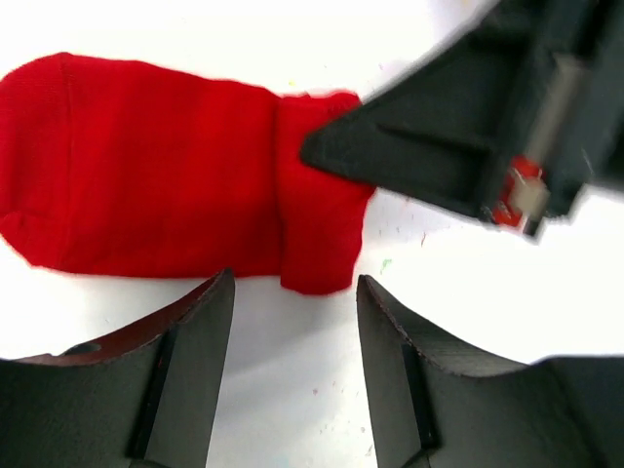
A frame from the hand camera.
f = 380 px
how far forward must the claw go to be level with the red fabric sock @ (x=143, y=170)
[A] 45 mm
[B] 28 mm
[B] 28 mm

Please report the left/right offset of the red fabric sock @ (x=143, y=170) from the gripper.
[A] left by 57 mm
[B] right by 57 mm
[A] left by 57 mm

